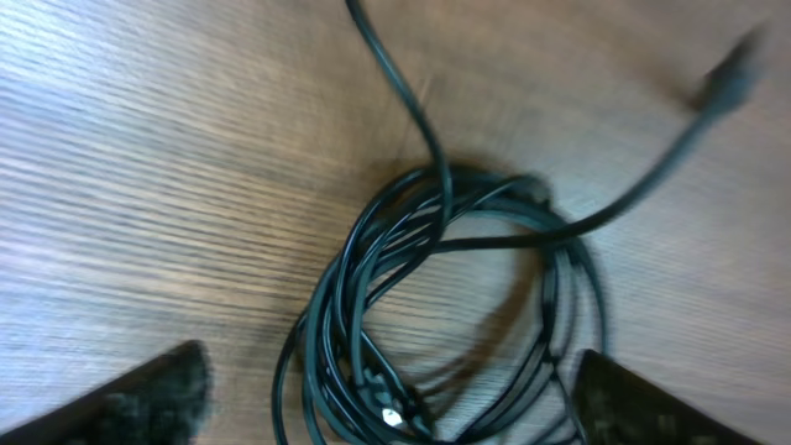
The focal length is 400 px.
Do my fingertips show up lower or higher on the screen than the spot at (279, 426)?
Higher
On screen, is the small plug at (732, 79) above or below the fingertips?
Above
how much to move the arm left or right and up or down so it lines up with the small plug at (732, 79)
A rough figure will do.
Right by 147 mm, then up by 53 mm
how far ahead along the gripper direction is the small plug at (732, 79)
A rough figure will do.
112 mm
